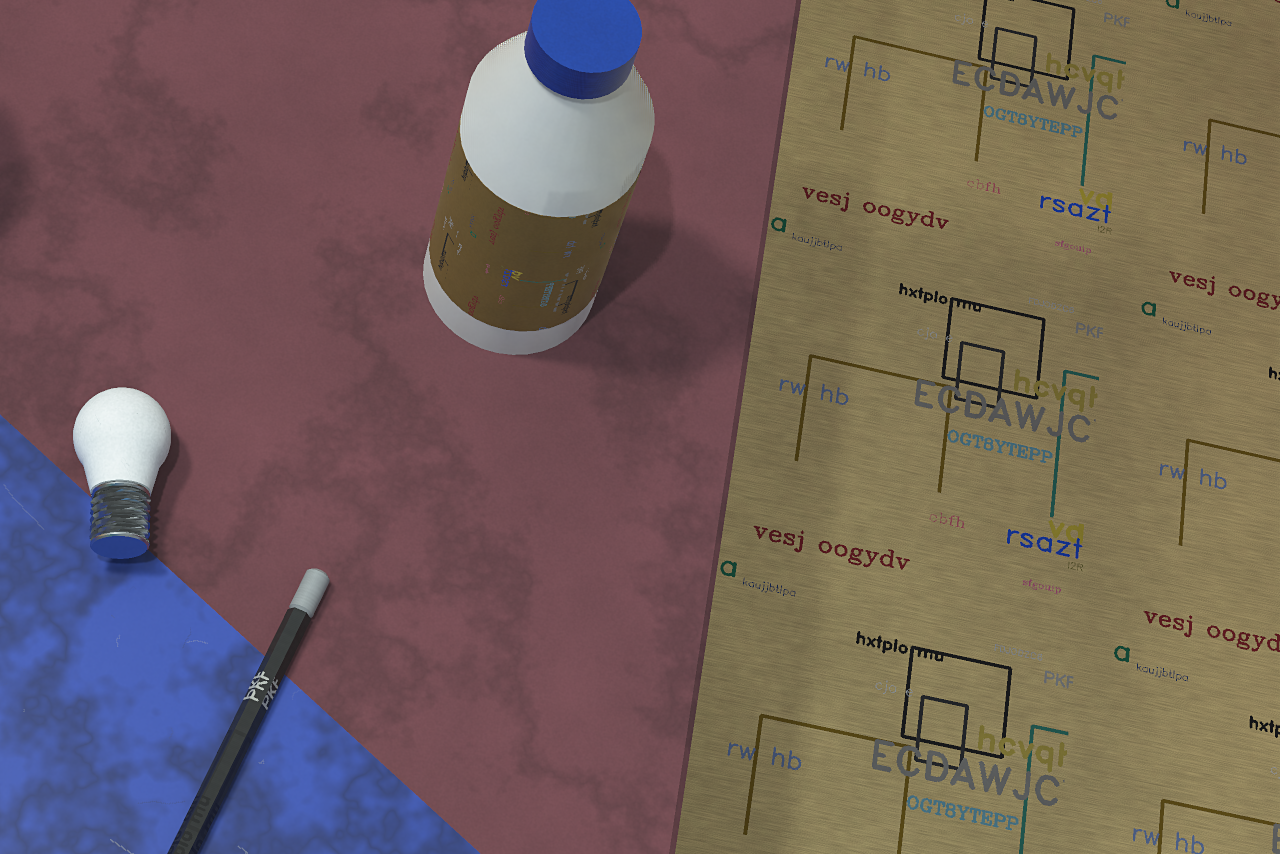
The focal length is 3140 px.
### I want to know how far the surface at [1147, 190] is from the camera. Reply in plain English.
The camera's distance to the surface at [1147, 190] comes out to 194.6 centimetres.

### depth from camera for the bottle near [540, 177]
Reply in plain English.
In this image, the depth of the bottle near [540, 177] is roughly 86.1 centimetres.

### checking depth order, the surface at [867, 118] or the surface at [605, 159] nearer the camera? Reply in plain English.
Of the surface at [867, 118] and the surface at [605, 159], nearest the camera position is the surface at [605, 159].

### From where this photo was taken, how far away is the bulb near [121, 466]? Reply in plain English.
The bulb near [121, 466] appears at a camera distance of 88.1 centimetres.

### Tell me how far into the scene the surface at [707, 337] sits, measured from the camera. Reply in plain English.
Measured from the camera, the surface at [707, 337] is 96.3 centimetres away.

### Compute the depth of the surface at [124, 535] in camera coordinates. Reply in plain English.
The photo places the surface at [124, 535] at a depth of 87.3 centimetres.

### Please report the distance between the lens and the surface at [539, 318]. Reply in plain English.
From the lens, the surface at [539, 318] is about 92.9 centimetres away.

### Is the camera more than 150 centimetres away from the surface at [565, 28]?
no

